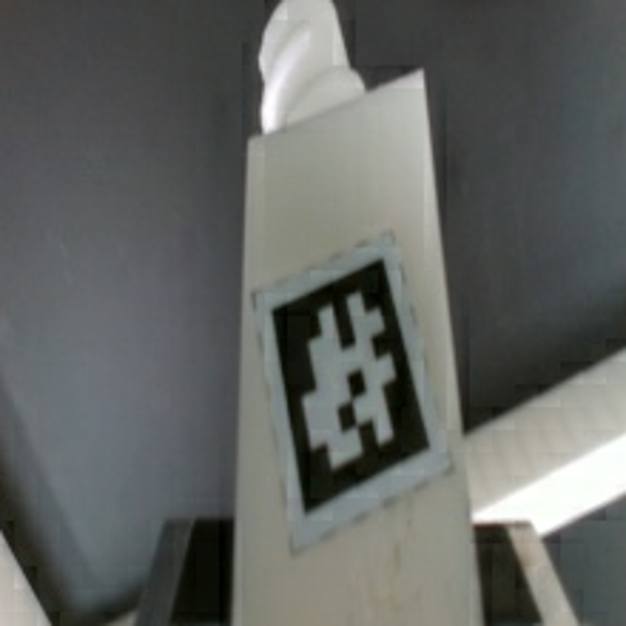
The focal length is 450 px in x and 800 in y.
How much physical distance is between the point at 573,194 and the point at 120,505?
0.764ft

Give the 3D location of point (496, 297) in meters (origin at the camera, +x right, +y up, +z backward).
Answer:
(0.086, 0.004, -0.211)

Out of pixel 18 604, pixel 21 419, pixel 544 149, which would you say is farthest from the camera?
pixel 18 604

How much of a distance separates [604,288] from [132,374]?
0.224 meters

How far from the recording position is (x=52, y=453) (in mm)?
223

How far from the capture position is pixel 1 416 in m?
0.215

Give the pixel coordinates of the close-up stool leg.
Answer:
[340, 340]

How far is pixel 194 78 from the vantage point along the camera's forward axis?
0.178 metres

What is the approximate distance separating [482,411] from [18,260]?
21.9 cm

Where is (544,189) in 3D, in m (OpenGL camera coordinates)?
(0.102, 0.031, -0.198)

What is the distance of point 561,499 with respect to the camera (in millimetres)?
208

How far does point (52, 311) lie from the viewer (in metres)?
0.202

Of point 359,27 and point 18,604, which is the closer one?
point 359,27

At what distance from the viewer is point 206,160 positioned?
18.7cm

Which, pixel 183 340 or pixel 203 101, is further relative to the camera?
pixel 183 340

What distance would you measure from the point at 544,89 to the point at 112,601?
0.260 metres

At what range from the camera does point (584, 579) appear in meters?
0.267

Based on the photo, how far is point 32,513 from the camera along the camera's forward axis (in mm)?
232
